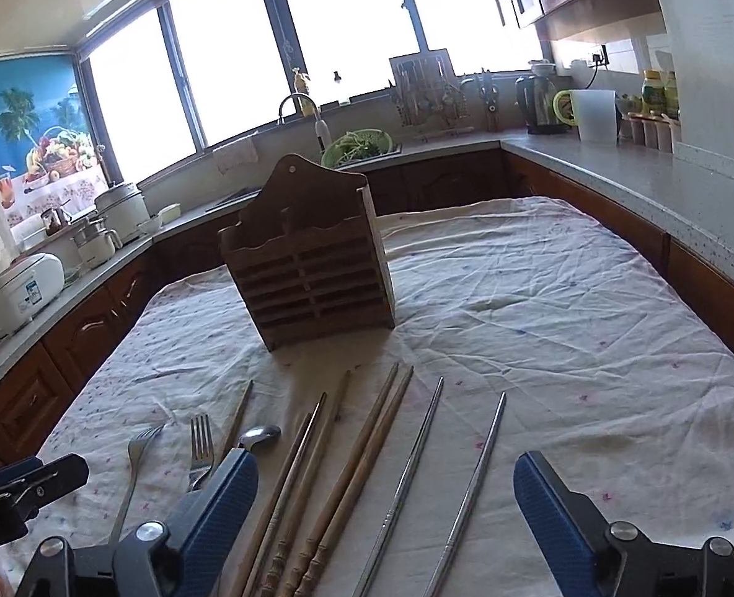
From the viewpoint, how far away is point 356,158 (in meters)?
1.471

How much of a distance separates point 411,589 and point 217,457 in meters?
0.189

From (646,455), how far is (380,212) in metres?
1.234

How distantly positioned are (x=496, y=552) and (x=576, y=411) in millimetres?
113

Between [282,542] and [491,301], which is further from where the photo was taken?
[491,301]

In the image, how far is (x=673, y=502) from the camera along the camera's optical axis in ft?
0.441

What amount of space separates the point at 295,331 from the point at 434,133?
1.425 metres

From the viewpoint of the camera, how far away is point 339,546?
18.1 cm

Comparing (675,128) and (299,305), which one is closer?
(299,305)

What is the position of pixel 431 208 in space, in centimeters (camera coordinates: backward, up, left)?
(-130.5, 32.0, -22.3)

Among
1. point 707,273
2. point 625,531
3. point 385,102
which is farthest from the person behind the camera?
point 385,102

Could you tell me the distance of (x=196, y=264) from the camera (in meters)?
1.480

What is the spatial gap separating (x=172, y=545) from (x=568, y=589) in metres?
0.089

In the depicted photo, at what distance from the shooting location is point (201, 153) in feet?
6.338

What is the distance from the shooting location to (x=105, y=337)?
1.105 meters

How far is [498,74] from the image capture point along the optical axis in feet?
4.949

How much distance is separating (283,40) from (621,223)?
6.276 ft

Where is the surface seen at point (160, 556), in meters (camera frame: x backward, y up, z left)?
(-0.057, -0.051, 0.044)

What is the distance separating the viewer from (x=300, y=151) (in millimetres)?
1751

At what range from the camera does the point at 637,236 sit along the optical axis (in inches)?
17.84

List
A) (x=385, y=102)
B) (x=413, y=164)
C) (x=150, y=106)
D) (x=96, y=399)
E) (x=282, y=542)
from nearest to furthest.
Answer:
(x=282, y=542)
(x=96, y=399)
(x=413, y=164)
(x=385, y=102)
(x=150, y=106)

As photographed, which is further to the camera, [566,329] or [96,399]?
[96,399]

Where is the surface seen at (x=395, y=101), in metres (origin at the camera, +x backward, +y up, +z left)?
(-1.479, 0.847, -0.110)
